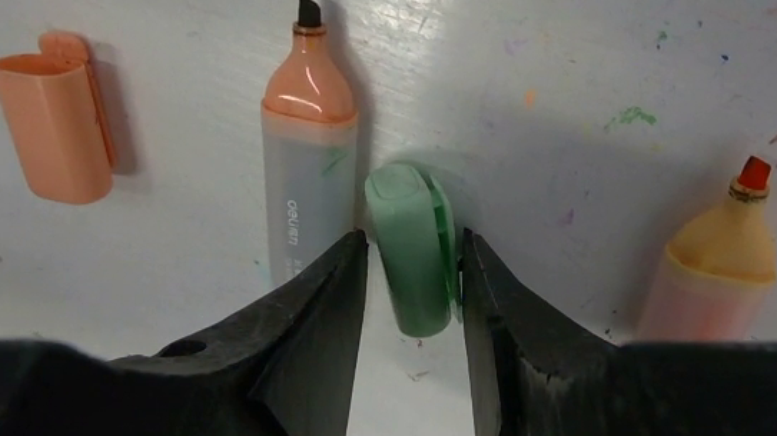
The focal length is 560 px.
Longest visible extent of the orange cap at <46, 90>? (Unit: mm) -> 41 millimeters
